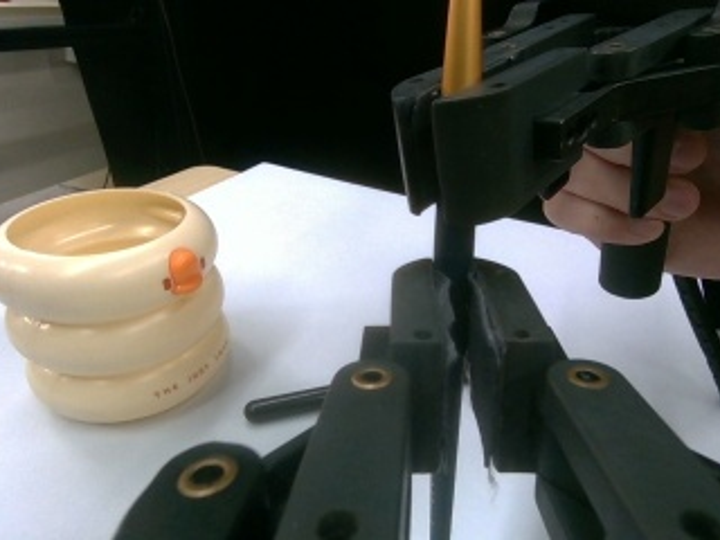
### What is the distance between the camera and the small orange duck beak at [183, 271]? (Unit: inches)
about 9.4in

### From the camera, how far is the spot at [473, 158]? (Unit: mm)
about 87mm

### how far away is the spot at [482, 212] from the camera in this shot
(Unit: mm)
about 89mm

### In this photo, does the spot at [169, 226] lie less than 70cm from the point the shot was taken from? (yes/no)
yes

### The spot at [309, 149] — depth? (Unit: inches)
about 47.3in

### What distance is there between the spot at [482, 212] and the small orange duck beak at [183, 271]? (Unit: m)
about 0.184m

